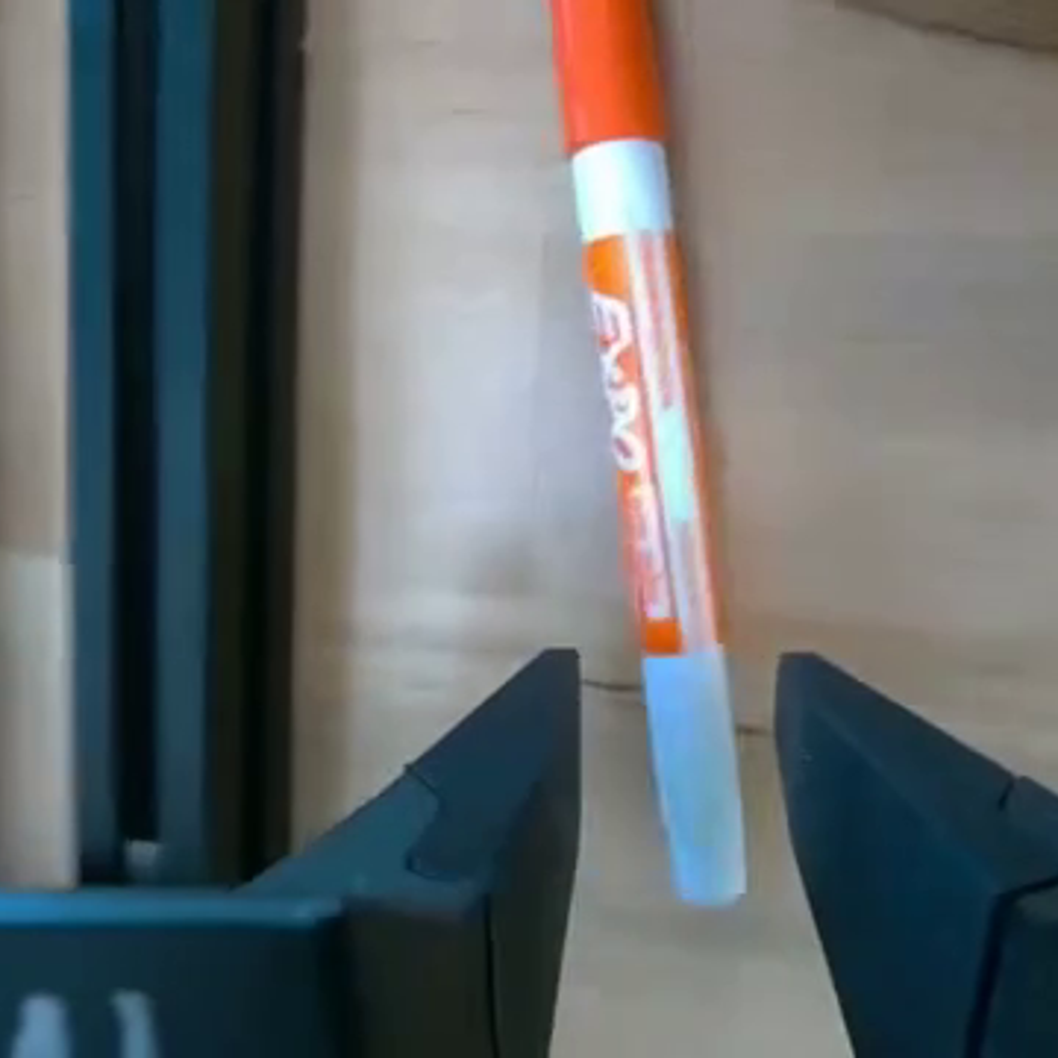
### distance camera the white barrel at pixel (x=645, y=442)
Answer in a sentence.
The white barrel at pixel (x=645, y=442) has a depth from the camera of 0.107 metres.

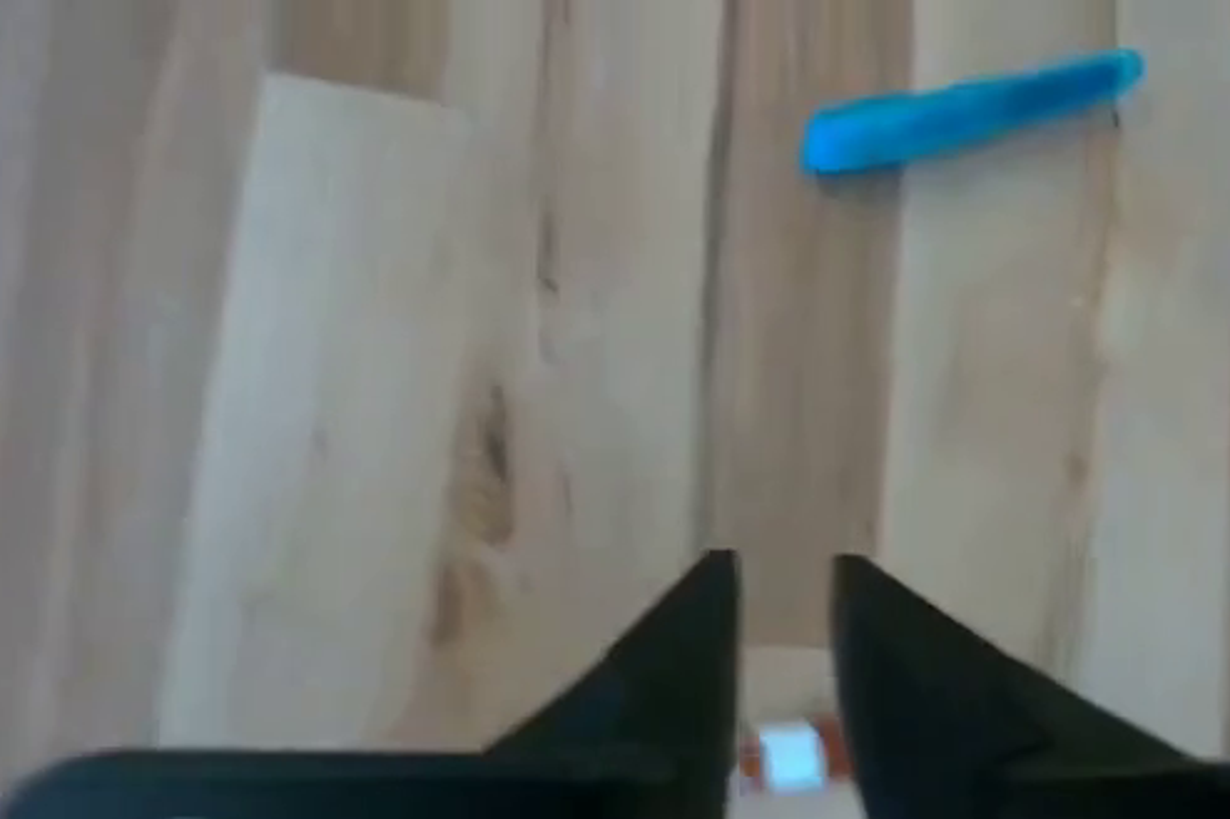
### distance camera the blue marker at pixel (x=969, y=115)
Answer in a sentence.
The blue marker at pixel (x=969, y=115) has a depth from the camera of 0.172 metres.

